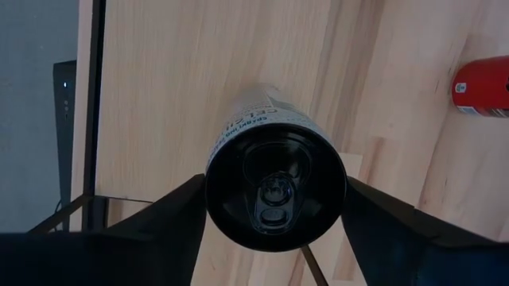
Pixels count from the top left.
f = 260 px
Input: Need the left-right offset of the red can at pixel column 479, row 86 wrt the fingertips. Answer in cm.
Output: 22.6 cm to the right
Input: From the camera's perspective on the wrist, up or down to point at the red can at pixel column 479, row 86?
Output: Up
